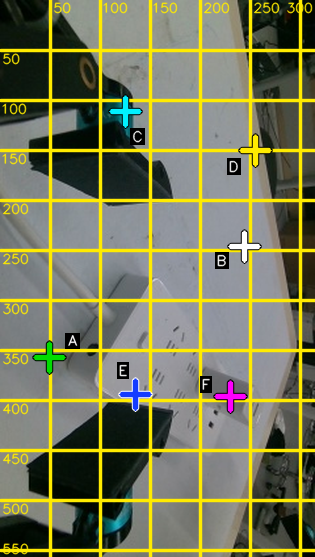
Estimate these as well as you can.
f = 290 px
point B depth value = 39.6 cm
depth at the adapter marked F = 25.0 cm
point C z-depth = 7.6 cm
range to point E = 20.5 cm
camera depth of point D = 39.6 cm
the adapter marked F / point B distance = 21.6 cm
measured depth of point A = 18.2 cm
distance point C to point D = 37.6 cm
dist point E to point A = 6.7 cm
